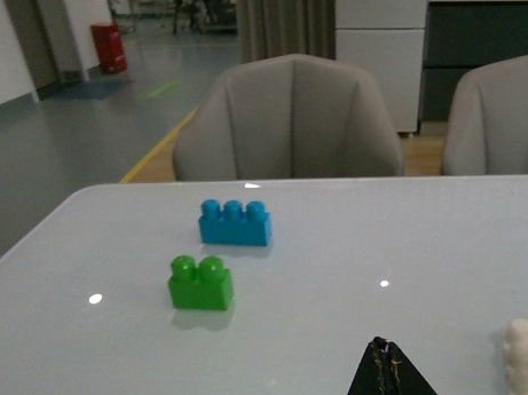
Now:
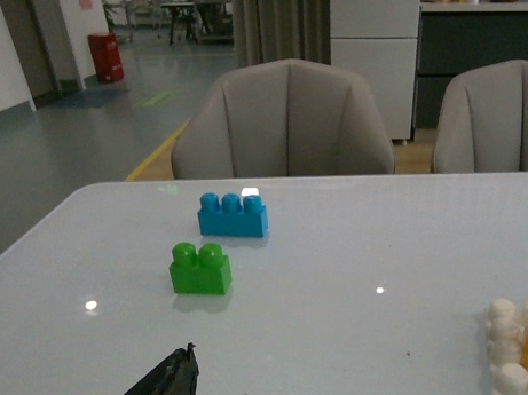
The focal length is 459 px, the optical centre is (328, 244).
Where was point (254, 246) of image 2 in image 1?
[258, 256]
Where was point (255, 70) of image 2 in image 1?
[259, 66]
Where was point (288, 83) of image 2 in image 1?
[292, 79]
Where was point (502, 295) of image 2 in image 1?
[520, 314]
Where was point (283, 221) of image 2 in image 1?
[287, 227]
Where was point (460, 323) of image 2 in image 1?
[476, 344]
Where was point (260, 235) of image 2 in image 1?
[263, 244]
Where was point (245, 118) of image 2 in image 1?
[249, 115]
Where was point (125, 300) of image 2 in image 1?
[122, 315]
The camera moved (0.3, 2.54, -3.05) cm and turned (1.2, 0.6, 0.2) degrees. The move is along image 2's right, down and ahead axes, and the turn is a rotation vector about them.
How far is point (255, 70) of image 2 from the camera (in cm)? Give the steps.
Same point in image 1: (259, 66)
Lens distortion: small
Corrected for the turn = (259, 66) rotated by (-1.2, -0.6, -0.2) degrees = (254, 77)
Shift in y = 77 - 70 = 7 px, too small to triangulate
Depth: about 105.6 cm
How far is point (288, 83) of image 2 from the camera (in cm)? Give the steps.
Same point in image 1: (292, 79)
Lens distortion: small
Corrected for the turn = (292, 79) rotated by (-1.2, -0.6, -0.2) degrees = (287, 90)
Shift in y = 90 - 83 = 7 px, too small to triangulate
Depth: about 105.4 cm
